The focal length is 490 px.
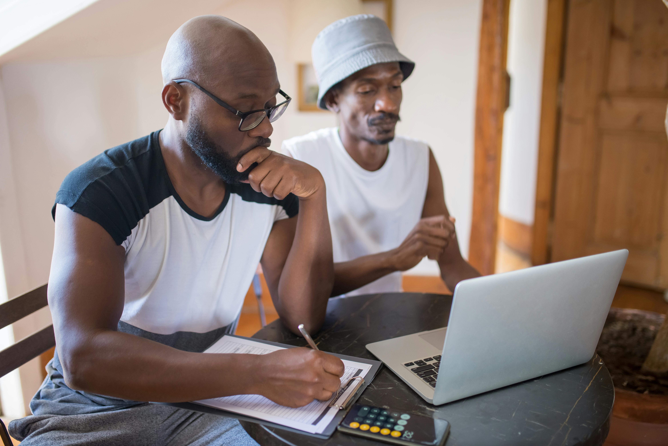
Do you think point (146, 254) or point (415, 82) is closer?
point (146, 254)

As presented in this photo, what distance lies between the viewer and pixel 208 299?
46.6 inches

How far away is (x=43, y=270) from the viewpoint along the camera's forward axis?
1.90m

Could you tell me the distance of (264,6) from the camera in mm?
2801

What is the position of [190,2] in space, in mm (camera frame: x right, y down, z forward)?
(-666, -1022, 2252)

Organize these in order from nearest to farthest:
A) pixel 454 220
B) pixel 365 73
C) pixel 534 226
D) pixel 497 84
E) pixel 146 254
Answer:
pixel 146 254
pixel 454 220
pixel 365 73
pixel 497 84
pixel 534 226

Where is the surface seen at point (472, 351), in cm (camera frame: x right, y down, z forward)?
(22, 20, 76)

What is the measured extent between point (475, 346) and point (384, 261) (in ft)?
2.22

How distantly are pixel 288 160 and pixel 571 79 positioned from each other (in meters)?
2.82

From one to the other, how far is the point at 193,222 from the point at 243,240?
144mm

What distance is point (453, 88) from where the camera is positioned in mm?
3080

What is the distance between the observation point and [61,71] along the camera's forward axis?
1908mm

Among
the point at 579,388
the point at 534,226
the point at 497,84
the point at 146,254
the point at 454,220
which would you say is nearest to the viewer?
the point at 579,388

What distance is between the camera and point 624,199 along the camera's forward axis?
324cm

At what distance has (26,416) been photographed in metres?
1.46

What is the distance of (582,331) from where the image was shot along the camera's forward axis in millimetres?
883

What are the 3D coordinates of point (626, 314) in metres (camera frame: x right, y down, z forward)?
(1.19, 0.37, 1.98)

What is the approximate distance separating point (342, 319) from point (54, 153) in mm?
1434

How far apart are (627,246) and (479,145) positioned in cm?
127

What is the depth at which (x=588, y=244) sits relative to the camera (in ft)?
11.3

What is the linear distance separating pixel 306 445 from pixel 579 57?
3.32 metres

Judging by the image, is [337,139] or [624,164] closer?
[337,139]

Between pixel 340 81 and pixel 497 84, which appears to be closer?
pixel 340 81
